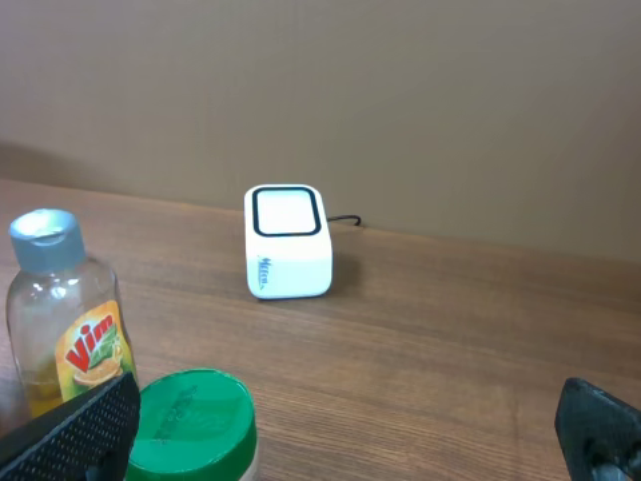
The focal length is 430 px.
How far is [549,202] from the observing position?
0.558m

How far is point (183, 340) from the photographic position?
0.400 meters

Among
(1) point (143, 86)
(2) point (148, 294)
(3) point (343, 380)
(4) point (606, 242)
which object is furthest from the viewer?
(1) point (143, 86)

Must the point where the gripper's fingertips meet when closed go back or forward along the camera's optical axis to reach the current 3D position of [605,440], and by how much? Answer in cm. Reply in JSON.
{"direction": "back", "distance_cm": 2.0}

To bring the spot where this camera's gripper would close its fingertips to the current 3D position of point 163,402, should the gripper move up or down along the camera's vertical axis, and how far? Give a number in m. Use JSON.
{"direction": "down", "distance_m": 0.049}

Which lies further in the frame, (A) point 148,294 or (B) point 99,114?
(B) point 99,114

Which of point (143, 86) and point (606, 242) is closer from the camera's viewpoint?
point (606, 242)

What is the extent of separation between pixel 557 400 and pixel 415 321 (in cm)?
14.2

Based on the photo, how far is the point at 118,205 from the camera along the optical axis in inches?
26.93

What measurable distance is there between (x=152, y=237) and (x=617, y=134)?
60.4cm

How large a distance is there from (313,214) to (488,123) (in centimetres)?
25.8

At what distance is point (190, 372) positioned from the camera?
0.246 meters

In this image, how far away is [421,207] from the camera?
0.609 meters

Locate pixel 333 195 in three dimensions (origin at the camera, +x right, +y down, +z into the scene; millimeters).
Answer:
(20, -66, 638)

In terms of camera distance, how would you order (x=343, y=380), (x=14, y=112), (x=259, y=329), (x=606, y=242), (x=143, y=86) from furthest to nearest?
(x=14, y=112) → (x=143, y=86) → (x=606, y=242) → (x=259, y=329) → (x=343, y=380)

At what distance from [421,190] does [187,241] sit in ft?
1.060

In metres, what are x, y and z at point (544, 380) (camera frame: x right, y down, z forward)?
(0.193, 0.120, 0.360)

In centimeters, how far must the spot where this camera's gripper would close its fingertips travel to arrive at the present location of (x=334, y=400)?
26.0

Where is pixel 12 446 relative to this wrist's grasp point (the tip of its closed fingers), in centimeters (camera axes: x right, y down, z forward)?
(-5.1, -0.4, -2.9)

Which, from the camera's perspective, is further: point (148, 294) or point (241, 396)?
point (148, 294)

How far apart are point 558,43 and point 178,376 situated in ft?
1.717

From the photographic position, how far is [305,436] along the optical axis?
30.8cm

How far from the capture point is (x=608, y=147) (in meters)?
0.511

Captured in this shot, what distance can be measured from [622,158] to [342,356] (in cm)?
43.0

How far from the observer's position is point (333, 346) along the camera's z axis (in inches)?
15.59

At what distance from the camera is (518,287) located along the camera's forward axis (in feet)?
1.627

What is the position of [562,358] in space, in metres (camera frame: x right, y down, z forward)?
(0.224, 0.109, 0.385)
